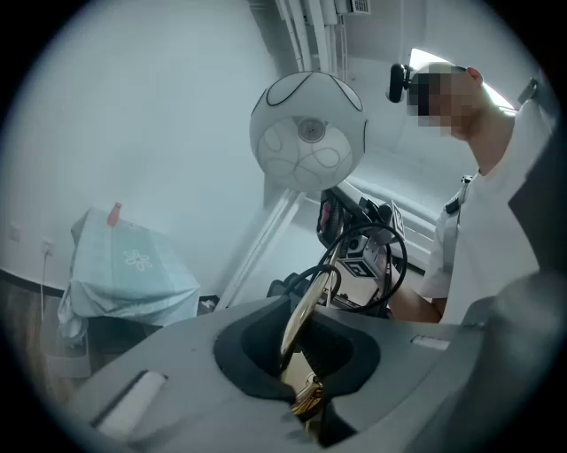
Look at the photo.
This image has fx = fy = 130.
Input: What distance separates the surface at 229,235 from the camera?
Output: roughly 1.40 meters
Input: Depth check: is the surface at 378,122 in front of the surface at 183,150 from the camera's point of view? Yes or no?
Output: no
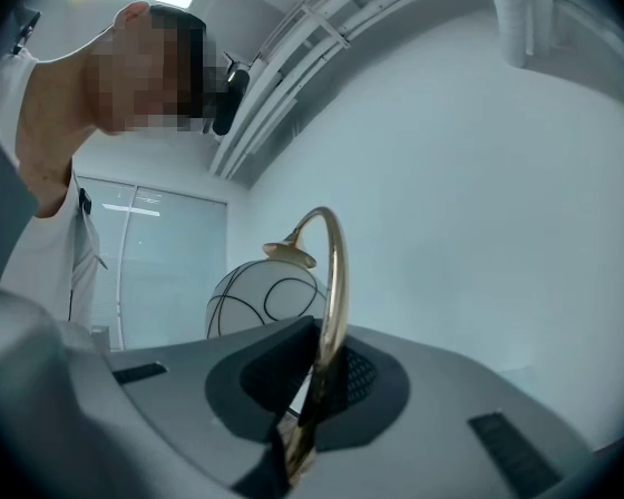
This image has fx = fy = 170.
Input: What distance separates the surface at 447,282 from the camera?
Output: roughly 0.59 meters
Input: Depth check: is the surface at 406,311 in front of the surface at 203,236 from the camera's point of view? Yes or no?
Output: yes
